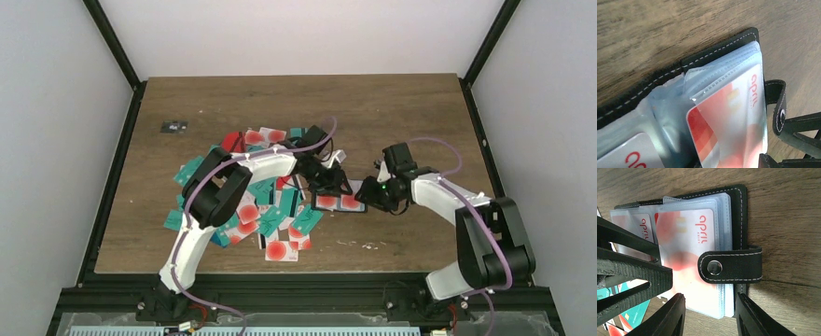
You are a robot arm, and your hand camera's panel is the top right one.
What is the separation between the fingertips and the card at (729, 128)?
2.3 centimetres
